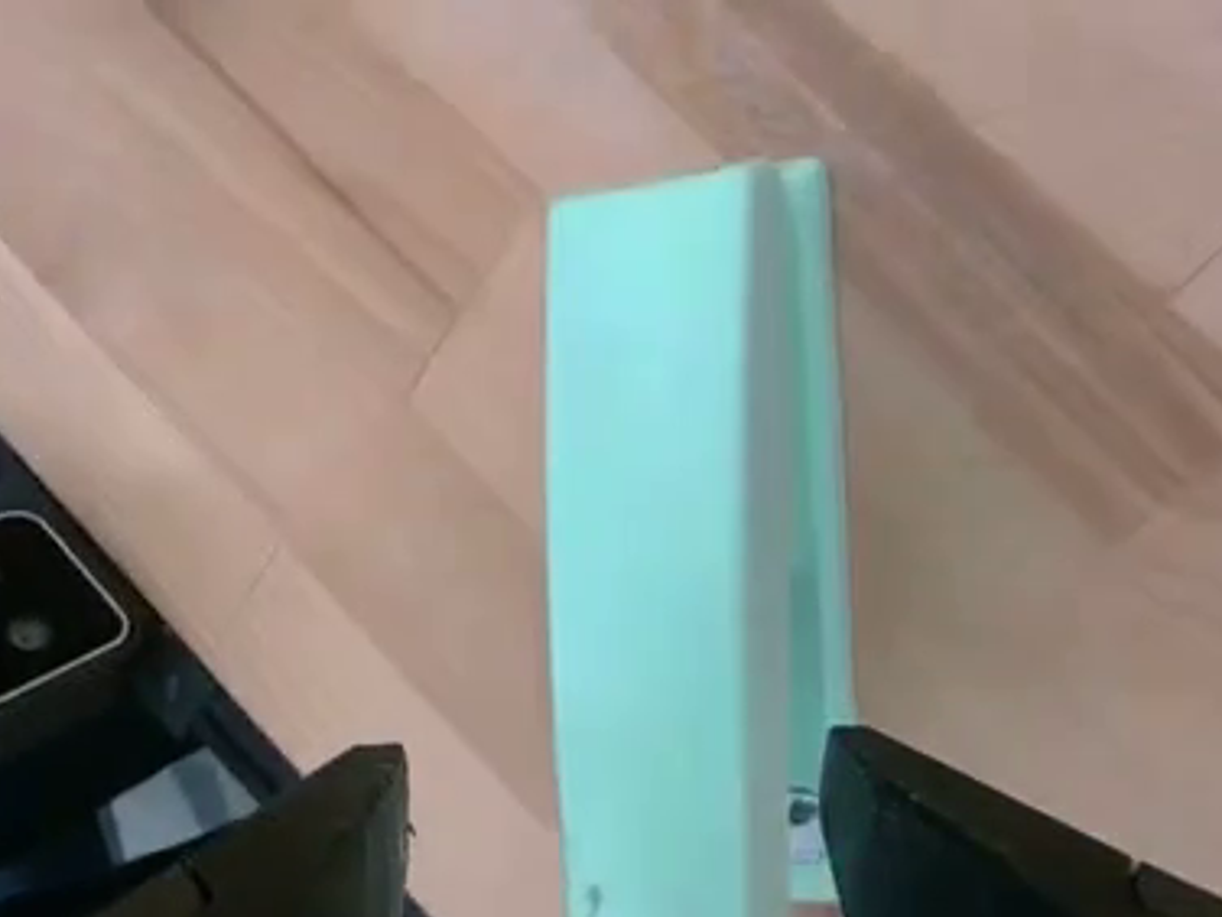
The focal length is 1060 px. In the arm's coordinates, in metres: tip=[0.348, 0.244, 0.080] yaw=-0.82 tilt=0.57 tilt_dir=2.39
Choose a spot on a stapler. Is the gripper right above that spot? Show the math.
Stapler: pixel (697, 570)
Spot straight below the gripper: (719, 671)
Error right in the picture ~ -0.004 m
Error up in the picture ~ 0.012 m
Picture right, in the arm's axes = (cos(yaw), sin(yaw)) = (cos(-0.82), sin(-0.82)) = (0.682, -0.731)
Picture up, in the arm's axes = (-sin(yaw), cos(yaw)) = (0.731, 0.682)
Move = error right * picture right + error up * picture up = -0.004 * (0.682, -0.731) + 0.012 * (0.731, 0.682) = (0.006, 0.011) m
New position = tip + move = (0.348, 0.244) + (0.006, 0.011) = (0.354, 0.255) m
Length of the move = sqrt(0.006**2 + 0.011**2) = 0.013 m
Lined up (within 0.02 m)? 0.013 < 0.02, so yes
